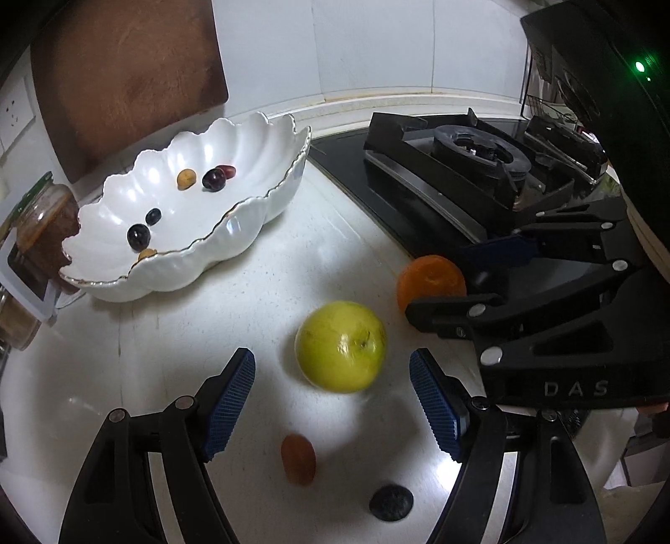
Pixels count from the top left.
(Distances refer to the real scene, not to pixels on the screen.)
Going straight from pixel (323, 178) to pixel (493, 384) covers 26.6 cm.
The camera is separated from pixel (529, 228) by 11.2 cm.
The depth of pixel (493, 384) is 6.0 cm.
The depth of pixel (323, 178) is 27.3 cm.
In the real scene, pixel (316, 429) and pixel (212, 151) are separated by 34.9 cm, point to point.
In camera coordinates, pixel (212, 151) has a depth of 29.4 cm.
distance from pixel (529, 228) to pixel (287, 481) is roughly 19.4 cm
